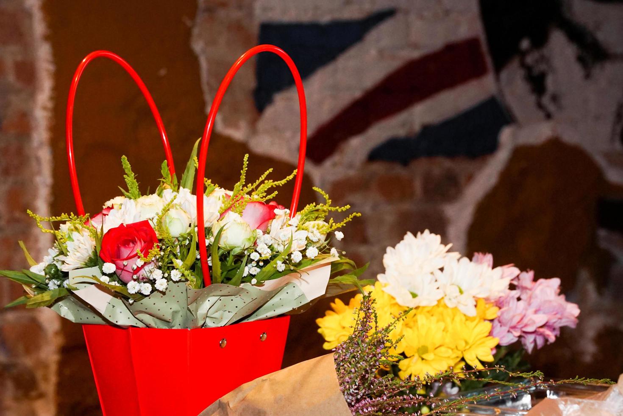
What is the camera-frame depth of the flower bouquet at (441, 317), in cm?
169.4
